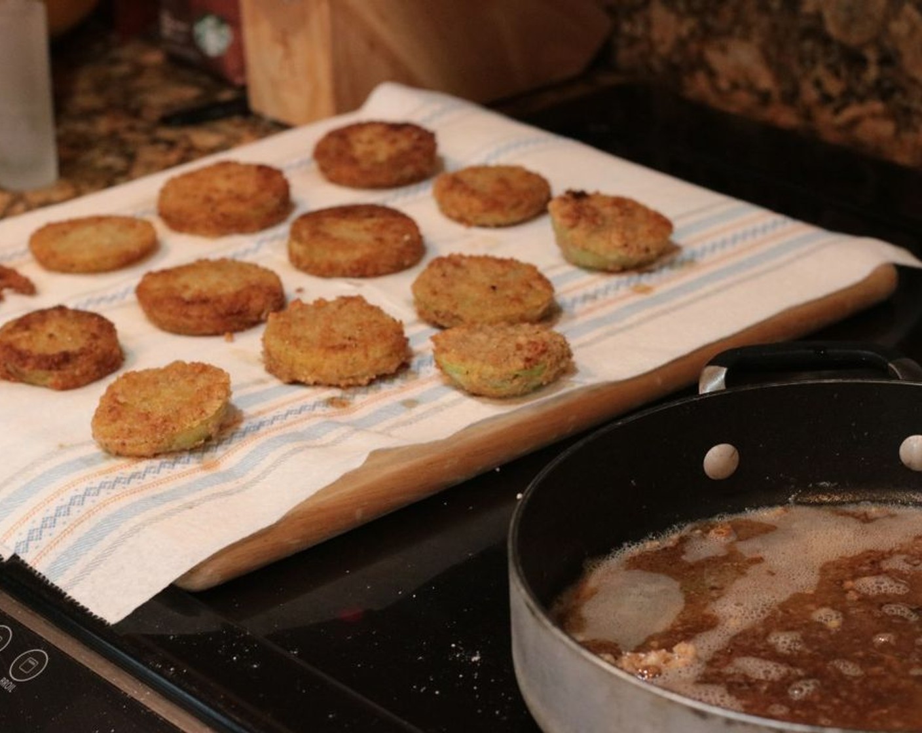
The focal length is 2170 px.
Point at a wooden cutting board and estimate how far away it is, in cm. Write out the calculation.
Pixel: (503, 442)
Endpoints: (182, 580), (895, 275)
Size in pixels = sqrt((895 - 182)^2 + (580 - 275)^2) = 775 px
True size: about 36.2 cm
Depth = focal length * true size / size in pixels = 2170 * 36.2 / 775 = 101.4 cm
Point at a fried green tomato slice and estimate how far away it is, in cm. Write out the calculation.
Pixel: (332, 343)
Endpoints: (262, 343), (406, 341)
Size in pixels = sqrt((406 - 262)^2 + (343 - 341)^2) = 144 px
True size: about 7.1 cm
Depth = focal length * true size / size in pixels = 2170 * 7.1 / 144 = 107.0 cm
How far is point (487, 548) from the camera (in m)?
0.974
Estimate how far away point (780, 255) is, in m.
1.178
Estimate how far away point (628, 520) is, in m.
0.930
